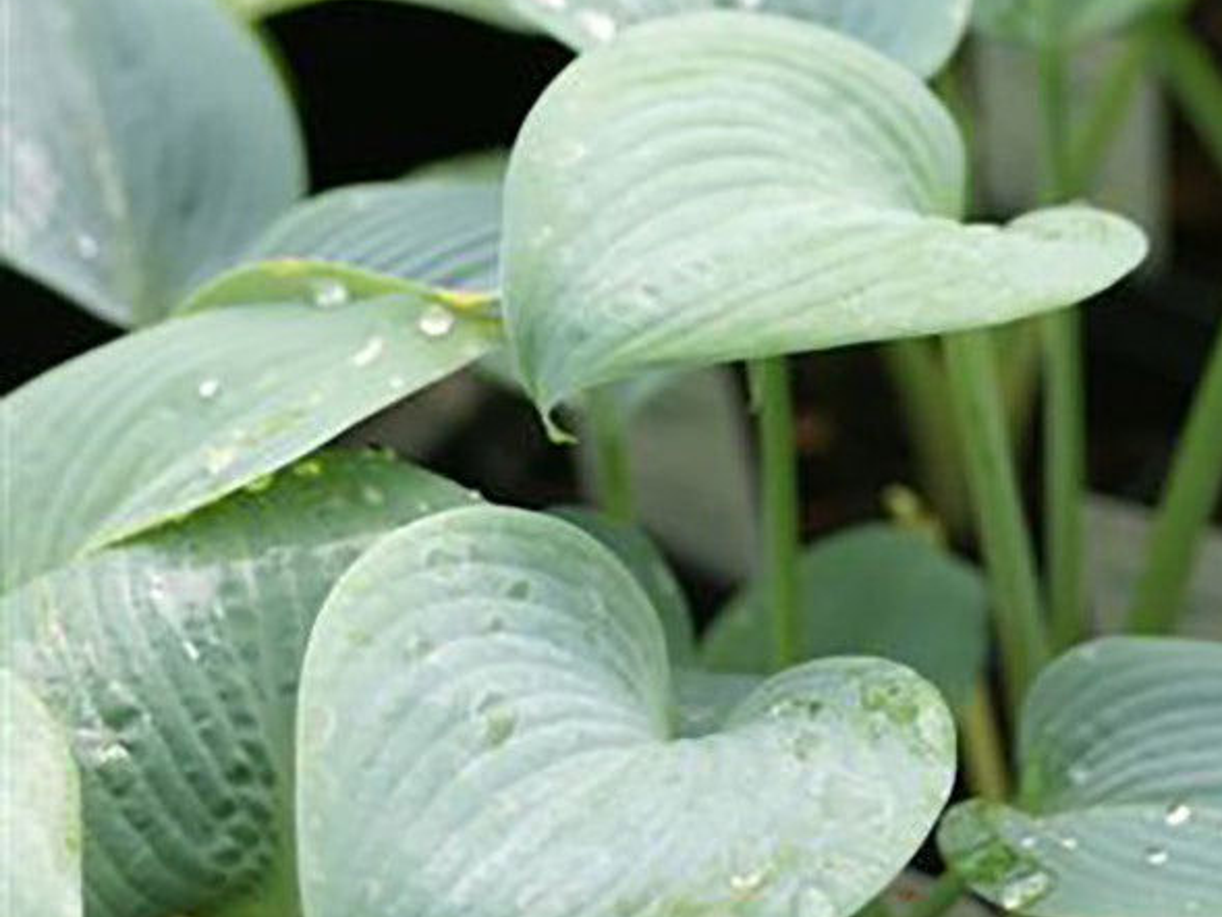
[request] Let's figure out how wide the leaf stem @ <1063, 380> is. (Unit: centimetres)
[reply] approximately 0.8 cm
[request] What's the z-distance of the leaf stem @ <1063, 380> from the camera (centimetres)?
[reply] approximately 127.3 cm
